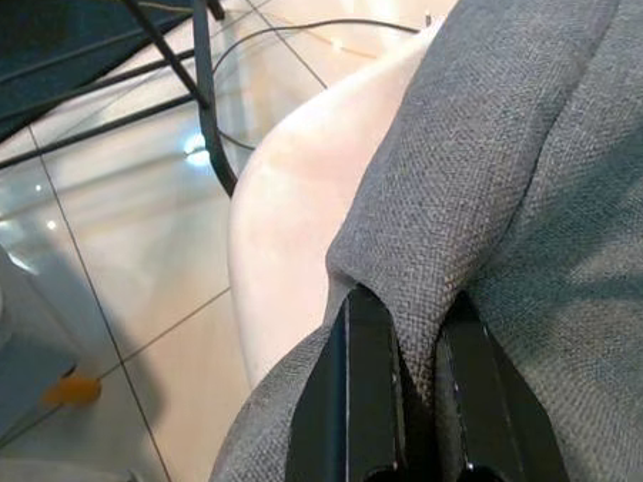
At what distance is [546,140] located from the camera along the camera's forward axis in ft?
0.36

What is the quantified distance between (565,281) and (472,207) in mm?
30

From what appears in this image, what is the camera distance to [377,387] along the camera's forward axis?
76mm

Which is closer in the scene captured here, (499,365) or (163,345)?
(499,365)

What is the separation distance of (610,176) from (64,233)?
1201 mm

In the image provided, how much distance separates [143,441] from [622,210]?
921mm

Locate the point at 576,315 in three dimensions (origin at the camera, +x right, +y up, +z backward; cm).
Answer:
(5.1, -1.5, -11.4)

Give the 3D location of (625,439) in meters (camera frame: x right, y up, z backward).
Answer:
(0.055, -0.036, -0.102)

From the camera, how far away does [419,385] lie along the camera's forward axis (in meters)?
0.09

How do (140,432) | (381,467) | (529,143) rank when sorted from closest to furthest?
(381,467) < (529,143) < (140,432)

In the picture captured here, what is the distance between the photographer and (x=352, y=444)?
69mm

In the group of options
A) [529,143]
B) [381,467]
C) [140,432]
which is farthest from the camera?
[140,432]

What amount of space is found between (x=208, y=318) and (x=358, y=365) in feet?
3.05

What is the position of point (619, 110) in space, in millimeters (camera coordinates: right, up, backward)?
(61, 27, -114)

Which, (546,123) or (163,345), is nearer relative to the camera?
(546,123)

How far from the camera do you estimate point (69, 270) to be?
1115mm

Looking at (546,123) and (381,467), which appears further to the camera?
(546,123)

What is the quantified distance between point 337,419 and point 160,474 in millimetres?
903

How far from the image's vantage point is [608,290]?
0.12 meters

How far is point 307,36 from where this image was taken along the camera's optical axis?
50.46 inches

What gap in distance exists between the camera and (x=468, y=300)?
9.4 cm

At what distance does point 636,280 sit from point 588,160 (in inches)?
1.14

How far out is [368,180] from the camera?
0.367 ft
